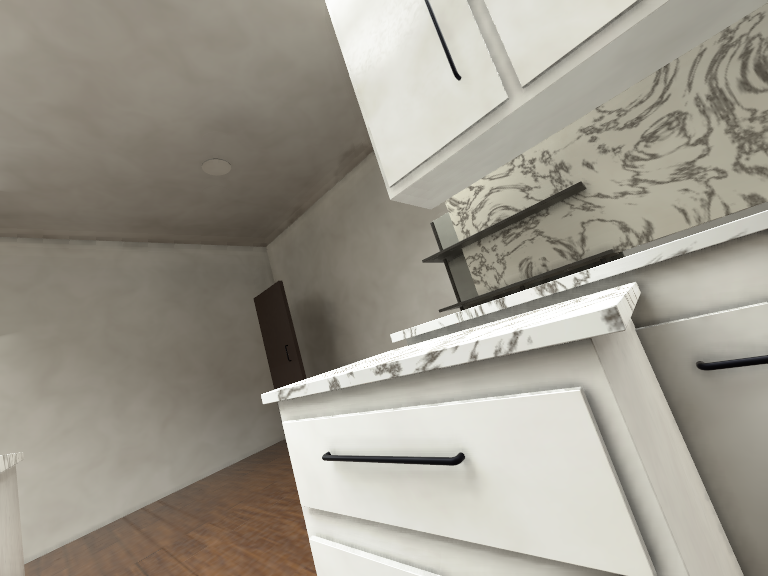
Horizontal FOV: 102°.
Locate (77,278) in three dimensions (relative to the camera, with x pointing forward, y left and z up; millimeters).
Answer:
(3439, 3389, 105)

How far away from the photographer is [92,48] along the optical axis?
1830mm

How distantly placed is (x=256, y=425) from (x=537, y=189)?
4356 mm

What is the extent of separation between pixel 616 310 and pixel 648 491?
21.8cm

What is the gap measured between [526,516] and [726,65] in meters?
1.74

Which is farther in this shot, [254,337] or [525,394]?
[254,337]

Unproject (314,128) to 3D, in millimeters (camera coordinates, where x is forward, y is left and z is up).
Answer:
(2973, 664, 1524)

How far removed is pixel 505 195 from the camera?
1716 millimetres

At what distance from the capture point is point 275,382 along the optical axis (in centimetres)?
392.9

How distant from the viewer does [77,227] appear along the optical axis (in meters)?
3.34

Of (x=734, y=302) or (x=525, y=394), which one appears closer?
(x=525, y=394)

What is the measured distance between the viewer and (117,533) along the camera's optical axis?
8.724ft

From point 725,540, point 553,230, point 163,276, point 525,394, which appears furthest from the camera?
point 163,276

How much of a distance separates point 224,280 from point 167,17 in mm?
3335

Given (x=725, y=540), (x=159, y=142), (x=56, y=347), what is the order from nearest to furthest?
(x=725, y=540)
(x=159, y=142)
(x=56, y=347)

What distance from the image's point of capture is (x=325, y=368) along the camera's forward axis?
4.42 metres

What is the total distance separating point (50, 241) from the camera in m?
3.38

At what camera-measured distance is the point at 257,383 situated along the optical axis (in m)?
4.43

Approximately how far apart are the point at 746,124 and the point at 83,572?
4306mm

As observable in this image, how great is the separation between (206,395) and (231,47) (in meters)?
3.71

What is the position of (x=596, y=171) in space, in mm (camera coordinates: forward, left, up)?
(1441, -985, 540)

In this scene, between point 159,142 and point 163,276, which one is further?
point 163,276

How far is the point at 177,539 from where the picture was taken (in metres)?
2.17
